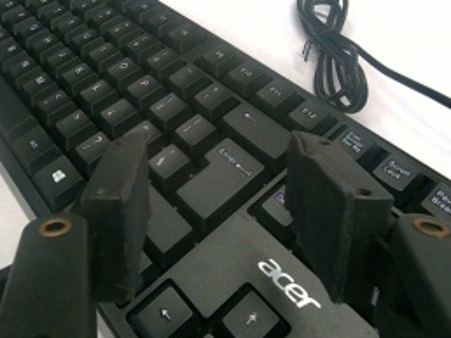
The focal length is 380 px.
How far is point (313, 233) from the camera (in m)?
0.086
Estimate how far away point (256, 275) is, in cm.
12.8
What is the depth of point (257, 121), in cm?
16.5
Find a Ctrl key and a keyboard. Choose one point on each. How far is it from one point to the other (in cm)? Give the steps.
Ctrl key: pixel (58, 179), depth ≈ 15.7 cm
Keyboard: pixel (77, 65), depth ≈ 20.1 cm
Difference in the image plane ≈ 5.6 cm
Depth difference = 20.1 - 15.7 = 4.4 cm
Distance = √(difference in the image plane² + depth difference²) = √(5.6² + 4.4²) = 7.1 cm
